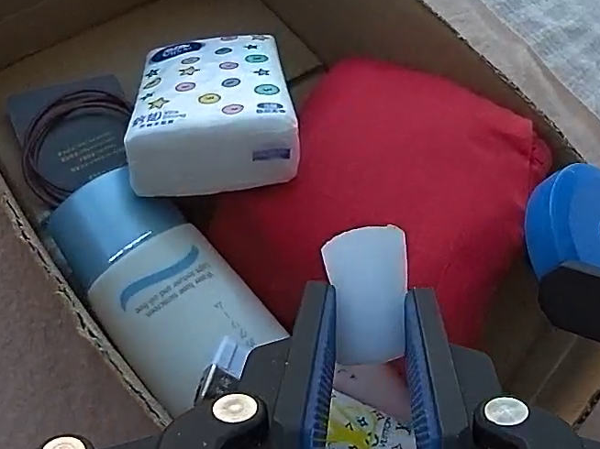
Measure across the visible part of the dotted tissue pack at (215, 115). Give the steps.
True span ≈ 5.4 cm
Endpoints: (126, 124), (295, 108)
Apparent span = √((295 − 126)² + (124 − 108)²) = 170 px
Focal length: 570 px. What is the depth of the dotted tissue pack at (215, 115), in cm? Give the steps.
Depth = focal length × true span / apparent span = 570 × 5.4 / 170 = 18.1 cm
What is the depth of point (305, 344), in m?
0.096
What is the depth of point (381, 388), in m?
0.158
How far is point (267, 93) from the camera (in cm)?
17.9
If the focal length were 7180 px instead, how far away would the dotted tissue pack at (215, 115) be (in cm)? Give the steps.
Depth = focal length × true span / apparent span = 7180 × 5.4 / 170 = 228.1 cm
